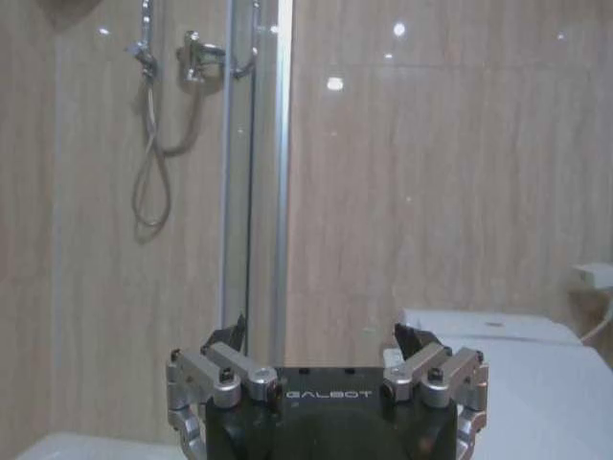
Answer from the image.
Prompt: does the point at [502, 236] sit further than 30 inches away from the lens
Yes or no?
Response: yes

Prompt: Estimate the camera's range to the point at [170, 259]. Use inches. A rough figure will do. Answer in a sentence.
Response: The estimated depth of the point at [170, 259] from the camera is 43 inches.

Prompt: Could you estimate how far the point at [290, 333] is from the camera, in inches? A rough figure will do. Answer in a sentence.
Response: The range from the camera to the point at [290, 333] is 43 inches.

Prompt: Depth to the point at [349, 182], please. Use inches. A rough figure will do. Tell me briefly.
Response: The point at [349, 182] sits 43 inches from the camera.

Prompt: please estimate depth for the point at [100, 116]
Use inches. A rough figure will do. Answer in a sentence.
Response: From the look of it, the point at [100, 116] is 43 inches from the camera.

